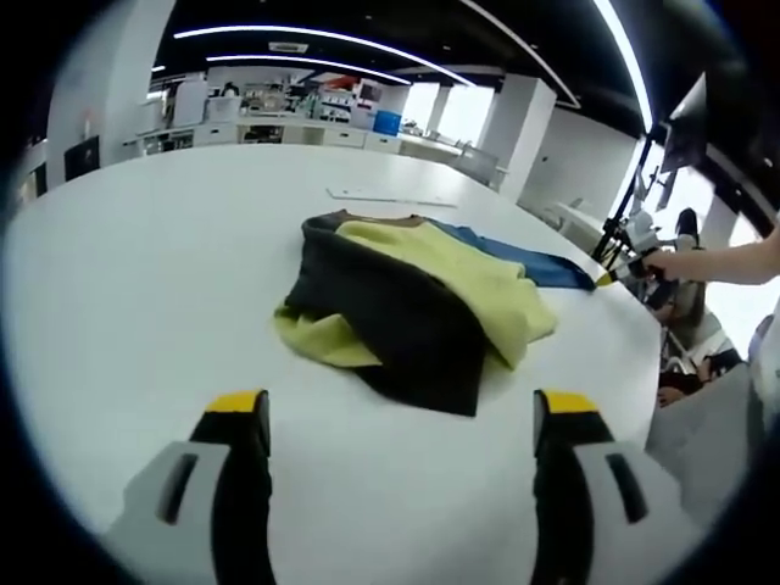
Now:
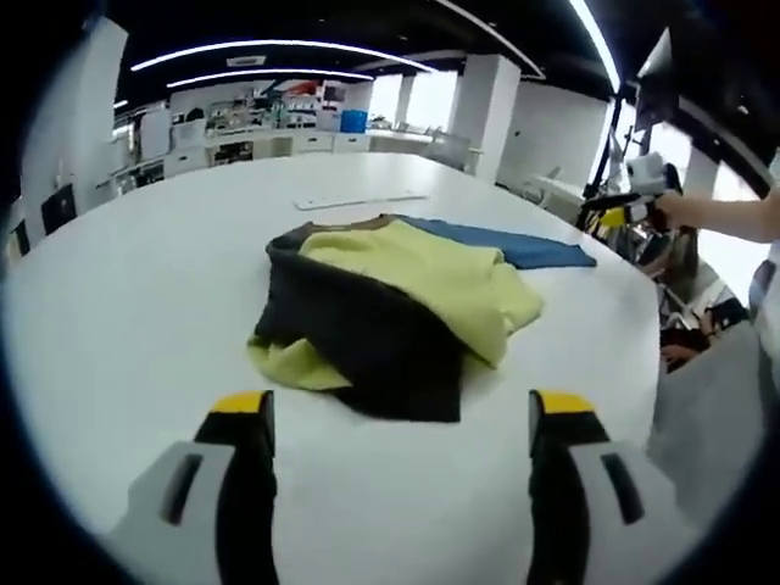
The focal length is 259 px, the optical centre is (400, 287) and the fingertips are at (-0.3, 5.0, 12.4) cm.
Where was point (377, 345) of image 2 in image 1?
[413, 329]
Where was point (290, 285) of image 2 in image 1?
[325, 263]
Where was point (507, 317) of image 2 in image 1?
[525, 327]
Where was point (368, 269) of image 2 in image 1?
[408, 259]
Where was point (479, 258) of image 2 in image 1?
[505, 269]
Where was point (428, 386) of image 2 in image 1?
[455, 378]
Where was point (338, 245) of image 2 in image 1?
[370, 236]
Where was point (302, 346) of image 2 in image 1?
[335, 321]
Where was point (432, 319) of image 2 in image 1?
[467, 314]
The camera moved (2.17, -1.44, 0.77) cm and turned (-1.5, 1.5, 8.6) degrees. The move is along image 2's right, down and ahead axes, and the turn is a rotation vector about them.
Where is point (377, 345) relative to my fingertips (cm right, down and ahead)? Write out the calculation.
Match in image 1: (413, 329)
Lens distortion: small
Corrected for the turn = (413, 329) rotated by (1.5, -1.5, -8.6) degrees = (412, 320)
Parallax in x = 412 − 377 = 35 px
Pixels from centre = 412 − 400 = 12 px
Depth = (focal length × move right − pixels from centre × move ahead) ÷ parallax = (259 × 2.17 − 12 × 0.77) ÷ 35 = (562.03 − 9.24) ÷ 35 = 552.79 ÷ 35 = 15.8 cm
Right of the camera = (x − centre x) × depth ÷ focal length = (377 − 400) × 15.8 ÷ 259 = -1.4 cm
Down from the camera = (y − centre y) × depth ÷ focal length = (345 − 287) × 15.8 ÷ 259 = 3.5 cm
From the fingertips = (right, down, depth) − fingertips = (-1.4, 3.5, 15.8) − (-0.3, 5.0, 12.4) = (-1.1, -1.5, 3.4) cm
Is that point where the fingertips would close? no
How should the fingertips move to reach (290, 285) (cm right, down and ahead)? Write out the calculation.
Match in image 1: (325, 263)
Lens distortion: too large to triangulate
Depth ≈ 21.0 cm
Right of the camera ≈ -9.5 cm
Down from the camera ≈ -0.2 cm
From the fingertips = (right, down, depth) − fingertips = (-9.5, -0.2, 21.0) − (-0.3, 5.0, 12.4) = (-9.2, -5.2, 8.6) cm
Is that point where the fingertips would close? no
